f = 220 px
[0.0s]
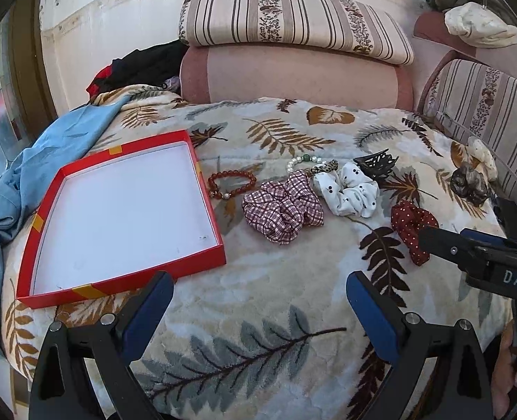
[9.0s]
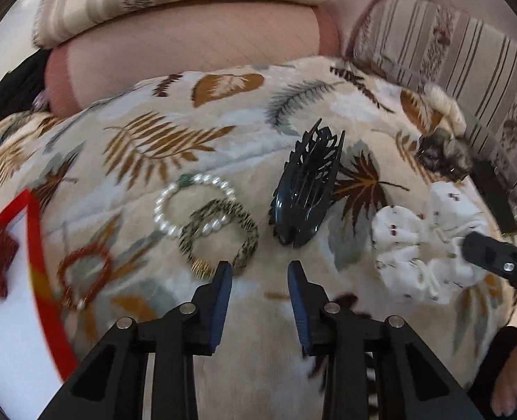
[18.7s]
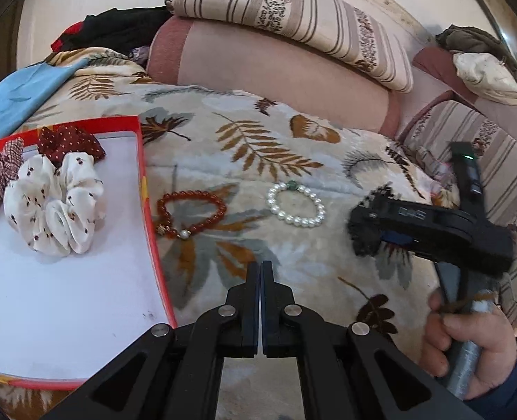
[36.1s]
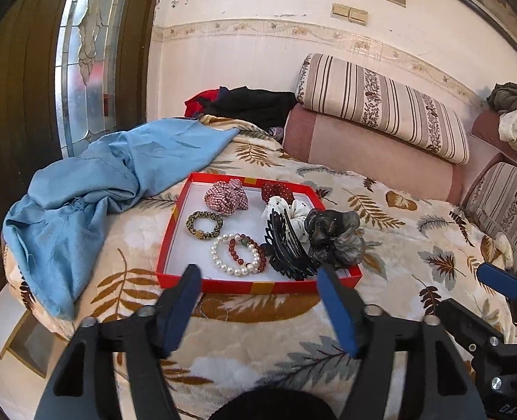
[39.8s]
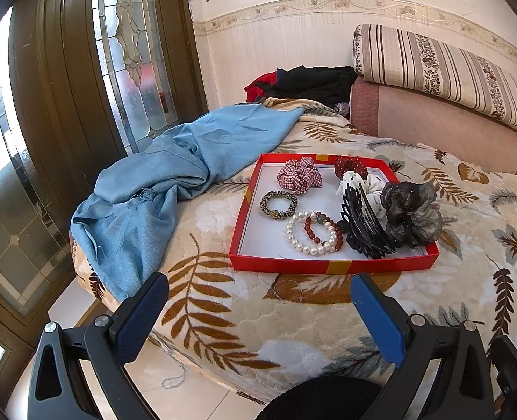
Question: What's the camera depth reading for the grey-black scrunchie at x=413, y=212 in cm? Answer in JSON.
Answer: {"answer_cm": 21}

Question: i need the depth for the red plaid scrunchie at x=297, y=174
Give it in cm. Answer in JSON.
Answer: {"answer_cm": 34}

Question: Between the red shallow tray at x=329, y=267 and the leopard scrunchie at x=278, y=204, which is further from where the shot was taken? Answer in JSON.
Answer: {"answer": "leopard scrunchie"}

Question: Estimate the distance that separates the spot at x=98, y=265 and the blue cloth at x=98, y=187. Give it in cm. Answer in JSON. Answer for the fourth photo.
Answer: {"answer_cm": 14}

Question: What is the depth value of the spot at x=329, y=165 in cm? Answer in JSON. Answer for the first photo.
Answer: {"answer_cm": 26}

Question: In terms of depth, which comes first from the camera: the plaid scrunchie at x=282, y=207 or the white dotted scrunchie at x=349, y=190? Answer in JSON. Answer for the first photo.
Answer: {"answer": "plaid scrunchie"}

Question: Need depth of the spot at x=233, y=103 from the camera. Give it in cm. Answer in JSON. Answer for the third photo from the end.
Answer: {"answer_cm": 39}

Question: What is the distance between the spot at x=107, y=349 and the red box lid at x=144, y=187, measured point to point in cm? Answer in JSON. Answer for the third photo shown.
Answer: {"answer_cm": 12}

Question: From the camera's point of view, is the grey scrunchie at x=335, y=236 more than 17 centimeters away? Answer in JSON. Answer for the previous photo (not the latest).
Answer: {"answer": true}

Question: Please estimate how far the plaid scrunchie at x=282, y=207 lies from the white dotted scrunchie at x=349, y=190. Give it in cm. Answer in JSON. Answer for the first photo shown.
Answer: {"answer_cm": 10}

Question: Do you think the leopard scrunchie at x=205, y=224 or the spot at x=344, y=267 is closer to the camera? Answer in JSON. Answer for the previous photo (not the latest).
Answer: {"answer": "spot at x=344, y=267"}

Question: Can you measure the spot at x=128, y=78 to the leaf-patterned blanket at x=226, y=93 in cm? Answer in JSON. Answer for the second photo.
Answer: {"answer_cm": 26}

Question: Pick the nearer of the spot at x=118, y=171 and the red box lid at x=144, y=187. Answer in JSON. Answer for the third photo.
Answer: {"answer": "red box lid at x=144, y=187"}

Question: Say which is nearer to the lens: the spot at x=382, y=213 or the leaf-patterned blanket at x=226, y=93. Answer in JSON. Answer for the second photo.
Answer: {"answer": "spot at x=382, y=213"}

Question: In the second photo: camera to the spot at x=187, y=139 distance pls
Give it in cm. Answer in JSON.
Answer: {"answer_cm": 22}

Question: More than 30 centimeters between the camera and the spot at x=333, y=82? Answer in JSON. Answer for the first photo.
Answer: {"answer": true}

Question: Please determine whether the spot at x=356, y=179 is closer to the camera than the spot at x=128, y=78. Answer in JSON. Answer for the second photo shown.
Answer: {"answer": true}

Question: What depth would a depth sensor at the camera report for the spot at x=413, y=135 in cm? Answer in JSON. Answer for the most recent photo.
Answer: {"answer_cm": 54}

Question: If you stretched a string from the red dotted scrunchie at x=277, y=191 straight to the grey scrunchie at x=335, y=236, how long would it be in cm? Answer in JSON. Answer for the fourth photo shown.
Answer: {"answer_cm": 16}

